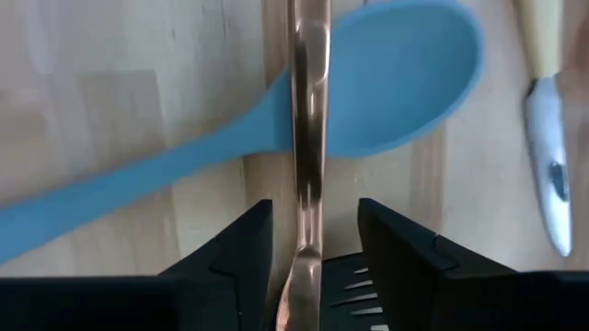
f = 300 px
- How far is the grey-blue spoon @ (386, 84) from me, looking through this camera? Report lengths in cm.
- Estimated at 11.7 centimeters.
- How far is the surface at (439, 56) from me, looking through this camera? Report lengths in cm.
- 11.6 centimeters, roughly.
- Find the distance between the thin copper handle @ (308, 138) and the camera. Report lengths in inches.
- Looks like 4.4 inches.
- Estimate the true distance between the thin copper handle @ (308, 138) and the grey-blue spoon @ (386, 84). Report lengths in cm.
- Straight line: 3.8 centimeters.
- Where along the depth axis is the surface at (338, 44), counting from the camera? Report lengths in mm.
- 110 millimeters or so.
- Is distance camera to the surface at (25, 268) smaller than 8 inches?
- Yes
